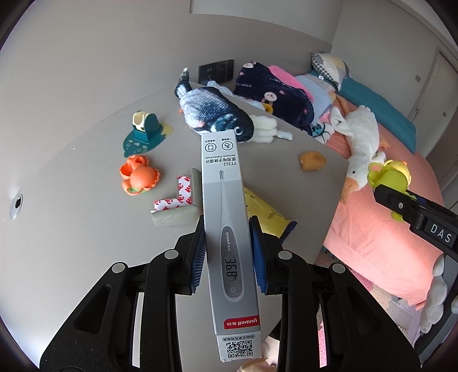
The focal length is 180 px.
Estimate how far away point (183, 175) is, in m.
0.252
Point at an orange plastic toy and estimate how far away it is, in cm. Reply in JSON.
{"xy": [140, 177], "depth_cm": 20.8}
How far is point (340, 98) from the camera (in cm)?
121.2
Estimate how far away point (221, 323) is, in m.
0.075
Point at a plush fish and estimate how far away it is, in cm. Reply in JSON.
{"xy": [207, 111], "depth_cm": 26.1}
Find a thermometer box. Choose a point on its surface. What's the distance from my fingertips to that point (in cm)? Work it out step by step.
Where the fingertips would meet: at (229, 228), depth ≈ 13.1 cm
Thermometer box: at (229, 256), depth ≈ 9.4 cm
Forward = object depth - fingertip depth = 9.4 - 13.1 = -3.7 cm
Right of the fingertips ≈ 0.0 cm
Down from the fingertips ≈ 0.7 cm
Total distance = √(forward² + right² + down²) = √((-3.7)² + 0.0² + 0.7²) = 3.8 cm
